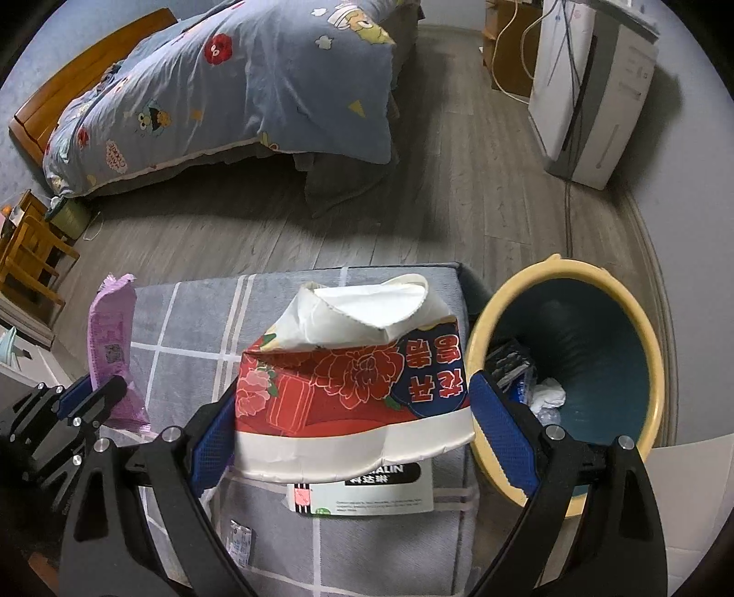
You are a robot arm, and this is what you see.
[request] what's the real distance the round bin at <477, 349> to pixel <180, 378>
Write none for anything that's not in the picture.
[reply] 33.6 cm.
[request] Find the crushed red paper cup. Give the pixel, then the depth in cm. Write none for anything that's not in the picture.
[reply] <349, 391>, 9.6 cm
[request] 10 cm: is the grey rug at <192, 330> farther than that from the camera? True or false? Write none for anything that's not in the picture.
[reply] True.
